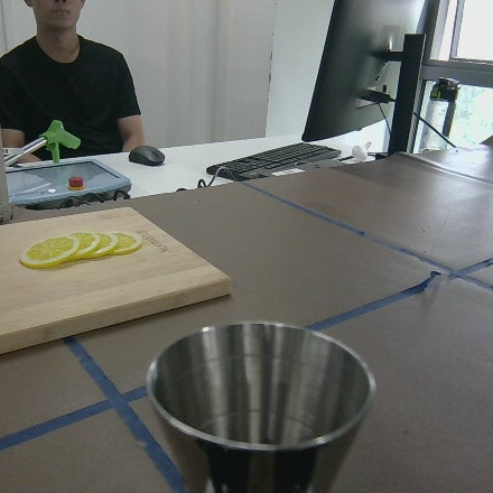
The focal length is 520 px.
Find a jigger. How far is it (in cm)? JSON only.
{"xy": [262, 402], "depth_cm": 14.3}
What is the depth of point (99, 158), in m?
1.402
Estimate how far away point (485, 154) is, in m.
1.129
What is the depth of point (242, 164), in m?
1.310
